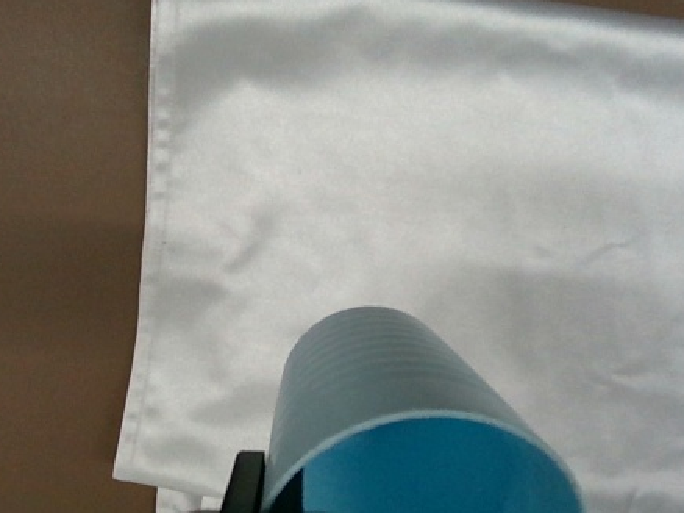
Looking at this photo, is the spot at x=72, y=63 or the blue cup at x=427, y=504 farther from where the picture was taken?
The spot at x=72, y=63.
What depth would a depth sensor at the camera report for the spot at x=161, y=11?
12.5 inches.
Find the depth of the spot at x=356, y=294.
14.8 inches.
Distance of the spot at x=317, y=72 from the lens?
13.5 inches.
Give me the depth of the spot at x=19, y=99.
13.6 inches.
